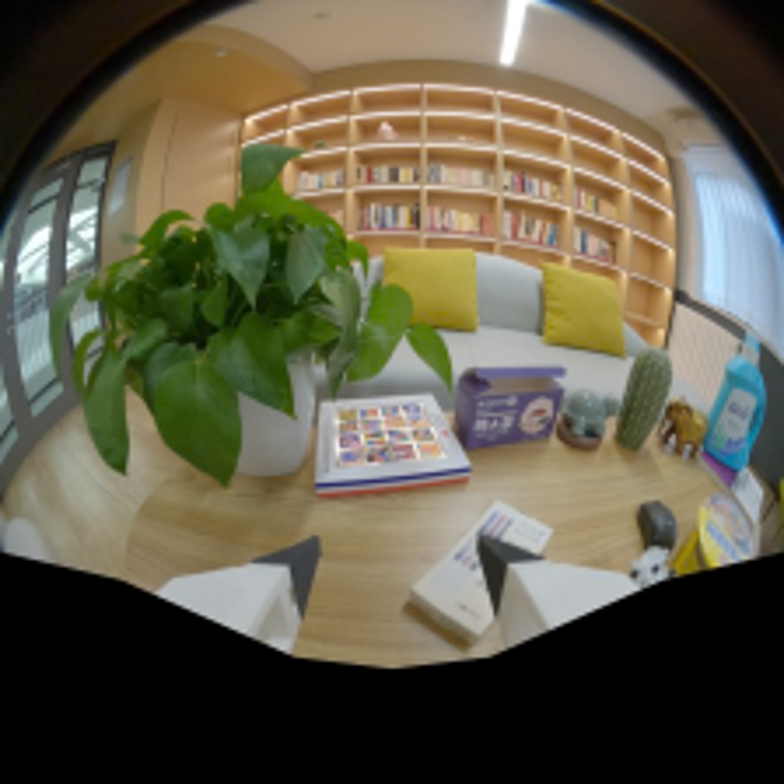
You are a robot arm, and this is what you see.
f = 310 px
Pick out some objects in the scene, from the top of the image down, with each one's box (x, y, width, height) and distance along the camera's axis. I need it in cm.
green potted plant: [49, 144, 403, 342]; 22.0 cm
yellow pillow: [385, 248, 95, 84]; 111.3 cm
gray sofa: [340, 252, 364, 158]; 115.0 cm
yellow pillow: [542, 262, 84, 95]; 102.8 cm
green cactus: [616, 346, 56, 106]; 35.4 cm
purple box: [455, 368, 112, 80]; 39.8 cm
white box: [315, 396, 157, 101]; 40.4 cm
white box: [410, 500, 143, 144]; 21.7 cm

